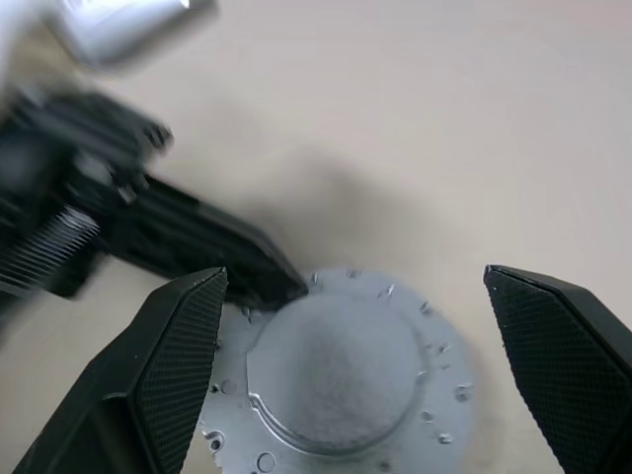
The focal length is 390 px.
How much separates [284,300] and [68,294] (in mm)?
69

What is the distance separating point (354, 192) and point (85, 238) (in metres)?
0.130

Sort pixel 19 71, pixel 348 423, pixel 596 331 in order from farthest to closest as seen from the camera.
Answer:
pixel 348 423
pixel 19 71
pixel 596 331

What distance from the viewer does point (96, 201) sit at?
0.355 ft

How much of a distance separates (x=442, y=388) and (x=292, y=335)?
0.179 feet

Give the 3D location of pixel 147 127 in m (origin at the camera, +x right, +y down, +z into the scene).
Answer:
(-0.049, -0.034, 0.115)

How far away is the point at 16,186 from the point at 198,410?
0.072 m

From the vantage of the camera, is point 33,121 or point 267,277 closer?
point 33,121

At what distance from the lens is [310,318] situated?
0.142 metres

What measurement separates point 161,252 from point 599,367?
11.3 cm

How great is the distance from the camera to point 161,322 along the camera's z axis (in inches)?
2.66

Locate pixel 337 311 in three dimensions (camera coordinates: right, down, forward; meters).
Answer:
(0.009, 0.026, 0.144)

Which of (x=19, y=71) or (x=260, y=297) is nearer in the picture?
(x=19, y=71)

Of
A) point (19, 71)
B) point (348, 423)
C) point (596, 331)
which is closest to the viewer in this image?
point (596, 331)

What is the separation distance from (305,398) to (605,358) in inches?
3.54

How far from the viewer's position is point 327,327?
14.0 centimetres

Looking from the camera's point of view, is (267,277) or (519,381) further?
(267,277)

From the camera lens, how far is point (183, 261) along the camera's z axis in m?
0.125

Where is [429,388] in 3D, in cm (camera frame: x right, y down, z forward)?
(3.9, 5.0, 13.2)

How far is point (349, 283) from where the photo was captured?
6.04 inches

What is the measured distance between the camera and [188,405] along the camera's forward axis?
7.3 centimetres

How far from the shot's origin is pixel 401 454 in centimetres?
12.3

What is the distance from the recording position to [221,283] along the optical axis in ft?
0.316
